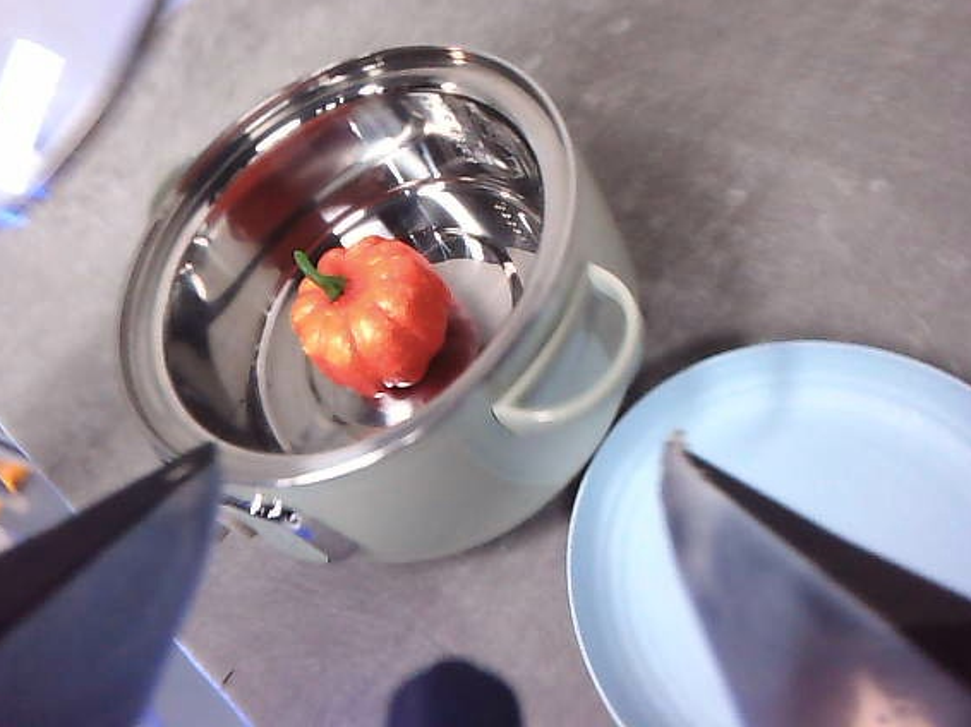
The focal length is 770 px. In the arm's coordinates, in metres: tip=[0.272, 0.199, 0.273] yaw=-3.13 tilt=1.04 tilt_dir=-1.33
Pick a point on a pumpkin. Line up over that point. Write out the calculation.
Pumpkin: at (371, 312)
Where the gripper would land: (646, 707)
Gap right in the image ≈ -0.091 m
Gap up in the image ≈ 0.156 m
Image right, in the arm's axes = (cos(yaw), sin(yaw)) = (cos(-3.13), sin(-3.13)) = (-1.000, -0.012)
Image up, in the arm's axes = (-sin(yaw), cos(yaw)) = (0.012, -1.000)
Move = gap right · image right + gap up · image up = -0.091 · (-1.000, -0.012) + 0.156 · (0.012, -1.000) = (0.093, -0.155) m
Target = tip + move = (0.272, 0.199) + (0.093, -0.155) = (0.365, 0.044) m
Distance to move = √(0.093² + (-0.155)²) = 0.181 m
Lined up before moving (within 0.02 m)? 0.181 ≥ 0.02, so no
